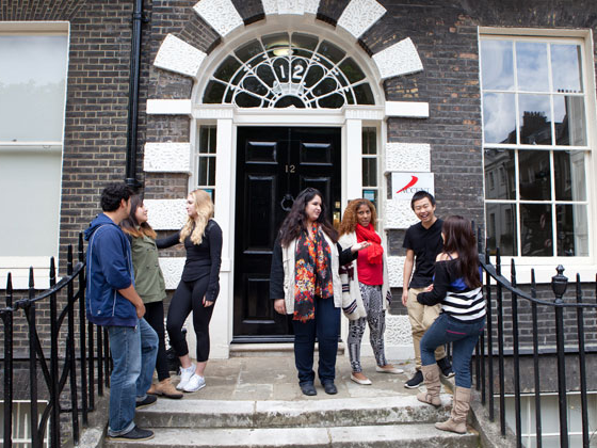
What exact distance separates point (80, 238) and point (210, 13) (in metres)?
3.08

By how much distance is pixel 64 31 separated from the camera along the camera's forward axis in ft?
18.7

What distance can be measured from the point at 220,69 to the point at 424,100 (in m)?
2.41

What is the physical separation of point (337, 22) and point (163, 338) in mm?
3858

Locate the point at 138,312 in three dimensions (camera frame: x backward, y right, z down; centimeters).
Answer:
(-339, -111, 61)

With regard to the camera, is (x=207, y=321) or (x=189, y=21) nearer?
(x=207, y=321)

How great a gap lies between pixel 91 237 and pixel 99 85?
2802 millimetres

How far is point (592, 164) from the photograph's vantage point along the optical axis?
558cm

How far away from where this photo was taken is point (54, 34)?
5.71m

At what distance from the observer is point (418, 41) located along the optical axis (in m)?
5.53

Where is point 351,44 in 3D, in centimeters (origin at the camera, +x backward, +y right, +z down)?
(-567, 62, -210)

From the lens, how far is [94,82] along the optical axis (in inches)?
214

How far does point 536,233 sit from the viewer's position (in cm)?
565

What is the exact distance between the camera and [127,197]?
346cm

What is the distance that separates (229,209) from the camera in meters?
5.46

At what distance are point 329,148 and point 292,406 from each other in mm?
3067

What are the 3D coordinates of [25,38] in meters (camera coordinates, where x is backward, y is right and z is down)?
(-5.75, -3.18, -2.15)

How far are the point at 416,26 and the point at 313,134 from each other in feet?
5.55

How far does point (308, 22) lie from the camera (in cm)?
565

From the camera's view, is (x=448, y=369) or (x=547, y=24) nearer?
(x=448, y=369)
